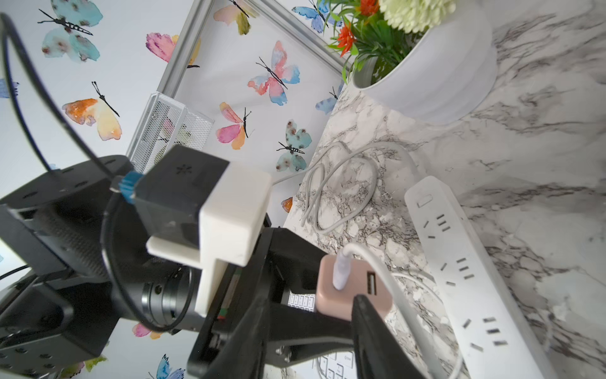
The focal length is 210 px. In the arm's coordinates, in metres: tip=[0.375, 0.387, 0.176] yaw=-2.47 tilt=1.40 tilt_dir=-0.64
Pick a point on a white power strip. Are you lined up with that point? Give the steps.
White power strip: pixel (499, 346)
Where the gripper would land if lowered straight down: (473, 353)
Offset right in the picture ≈ 0.018 m
Offset up in the picture ≈ 0.001 m
Picture right, in the arm's axes = (cos(yaw), sin(yaw)) = (cos(-2.47), sin(-2.47)) = (-0.783, -0.622)
Picture up, in the arm's axes = (-sin(yaw), cos(yaw)) = (0.622, -0.783)
Move = offset right · picture right + offset up · picture up = 0.018 · (-0.783, -0.622) + 0.001 · (0.622, -0.783) = (-0.013, -0.012) m
Target = tip + move = (0.375, 0.387) + (-0.013, -0.012) = (0.362, 0.375) m
Distance to move = √((-0.013)² + (-0.012)²) = 0.018 m
Lined up (within 0.02 m)? 0.018 < 0.02, so yes
